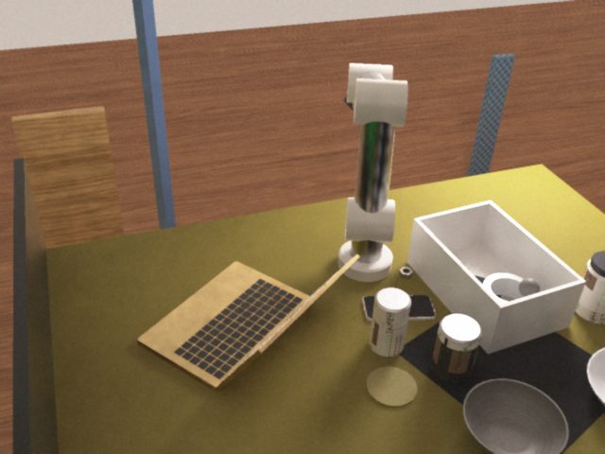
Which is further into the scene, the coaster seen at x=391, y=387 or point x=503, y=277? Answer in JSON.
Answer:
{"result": "point x=503, y=277"}
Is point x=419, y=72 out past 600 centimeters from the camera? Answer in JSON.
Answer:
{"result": false}
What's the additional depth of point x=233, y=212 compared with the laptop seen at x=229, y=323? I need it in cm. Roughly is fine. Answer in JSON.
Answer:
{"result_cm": 198}
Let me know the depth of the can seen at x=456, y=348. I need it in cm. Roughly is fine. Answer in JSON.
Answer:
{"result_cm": 114}
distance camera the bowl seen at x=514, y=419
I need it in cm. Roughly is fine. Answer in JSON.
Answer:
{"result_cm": 113}
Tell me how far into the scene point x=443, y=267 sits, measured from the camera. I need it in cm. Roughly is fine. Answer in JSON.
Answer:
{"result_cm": 134}
